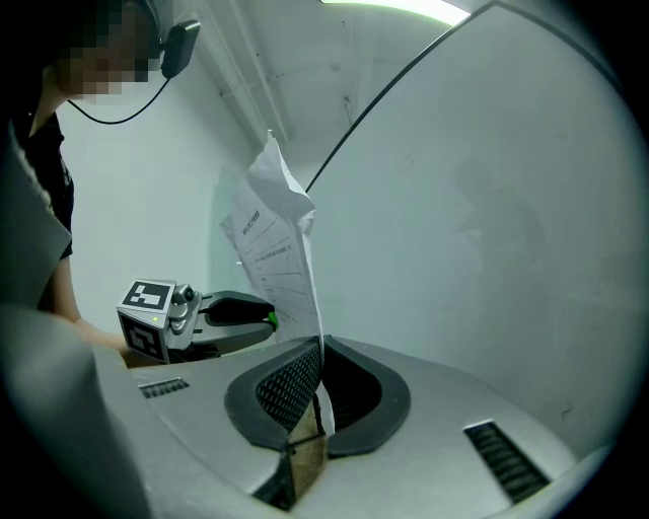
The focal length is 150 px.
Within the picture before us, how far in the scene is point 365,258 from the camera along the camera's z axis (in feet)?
1.276

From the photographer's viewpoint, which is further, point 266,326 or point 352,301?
point 352,301

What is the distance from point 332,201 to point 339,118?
7.555ft

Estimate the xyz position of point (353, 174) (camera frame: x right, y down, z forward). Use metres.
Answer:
(0.084, -0.244, 0.417)

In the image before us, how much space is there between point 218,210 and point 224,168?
0.534 m

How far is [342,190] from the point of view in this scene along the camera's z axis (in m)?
0.474

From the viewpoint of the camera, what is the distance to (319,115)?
69.59 inches

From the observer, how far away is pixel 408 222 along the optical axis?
0.276 m

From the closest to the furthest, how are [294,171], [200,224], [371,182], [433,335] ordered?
[433,335], [371,182], [200,224], [294,171]

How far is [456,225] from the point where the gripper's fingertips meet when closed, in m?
0.253

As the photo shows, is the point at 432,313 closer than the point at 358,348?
No

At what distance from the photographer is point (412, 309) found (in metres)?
0.272

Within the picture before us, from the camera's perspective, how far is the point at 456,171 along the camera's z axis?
0.181 m

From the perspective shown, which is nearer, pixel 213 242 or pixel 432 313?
pixel 432 313

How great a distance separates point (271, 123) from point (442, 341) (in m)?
2.833

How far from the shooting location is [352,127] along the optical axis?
0.401m

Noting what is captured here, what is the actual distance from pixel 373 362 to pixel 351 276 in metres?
0.379

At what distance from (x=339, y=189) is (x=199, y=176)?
4.468 feet

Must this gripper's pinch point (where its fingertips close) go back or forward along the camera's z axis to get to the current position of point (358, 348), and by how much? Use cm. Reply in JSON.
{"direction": "back", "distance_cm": 1.9}

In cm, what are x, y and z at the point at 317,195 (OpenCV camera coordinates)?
(-3.1, -27.1, 63.7)

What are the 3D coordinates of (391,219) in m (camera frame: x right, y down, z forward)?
(0.145, -0.082, 0.311)

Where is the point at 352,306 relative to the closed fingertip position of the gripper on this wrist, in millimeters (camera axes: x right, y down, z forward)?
(90, 96, 340)

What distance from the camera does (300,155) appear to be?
6.598 ft

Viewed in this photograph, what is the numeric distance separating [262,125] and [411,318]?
2626mm

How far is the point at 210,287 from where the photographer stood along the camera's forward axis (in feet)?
3.543

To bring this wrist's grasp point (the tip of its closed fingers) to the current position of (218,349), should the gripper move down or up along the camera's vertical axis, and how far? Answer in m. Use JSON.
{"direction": "down", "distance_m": 0.058}

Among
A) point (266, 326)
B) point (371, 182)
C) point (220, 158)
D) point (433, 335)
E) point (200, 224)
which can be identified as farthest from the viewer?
point (220, 158)
